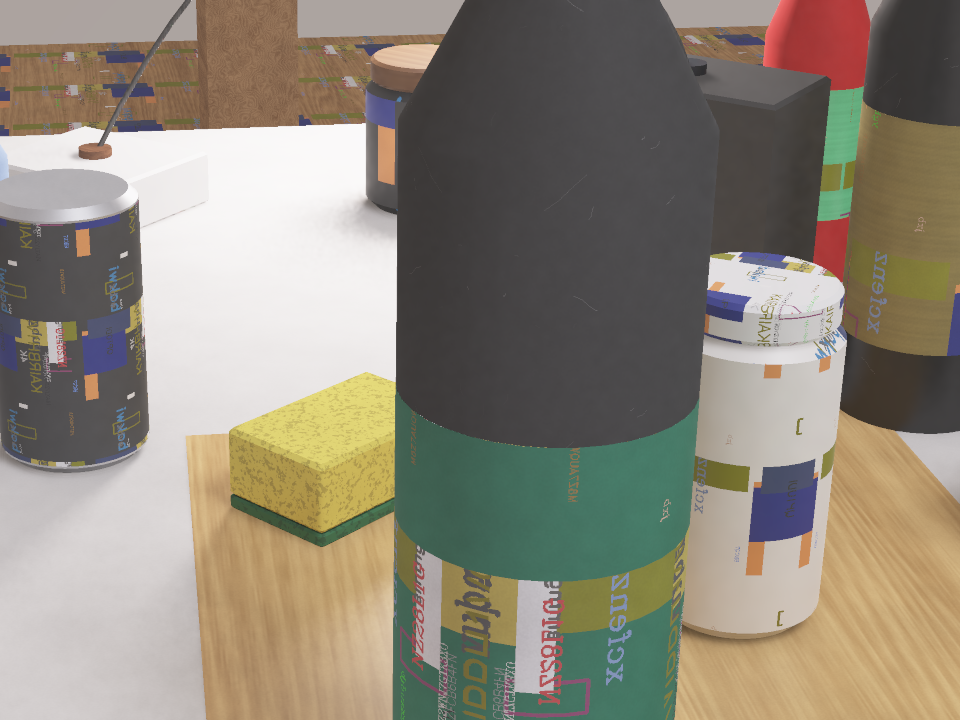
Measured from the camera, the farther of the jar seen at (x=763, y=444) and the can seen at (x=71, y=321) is the can.
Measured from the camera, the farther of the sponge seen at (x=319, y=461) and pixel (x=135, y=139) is pixel (x=135, y=139).
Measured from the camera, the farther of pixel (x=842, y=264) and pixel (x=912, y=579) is pixel (x=842, y=264).
